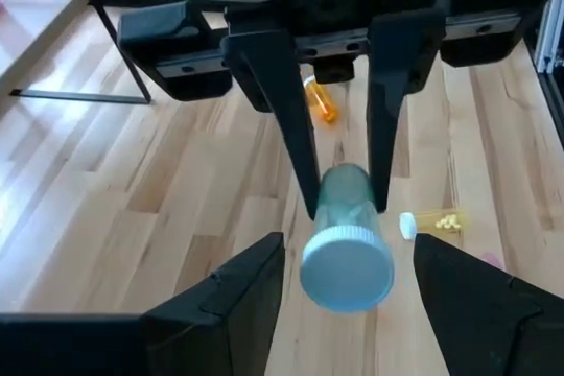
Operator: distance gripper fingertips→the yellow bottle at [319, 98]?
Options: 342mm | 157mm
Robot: 342mm
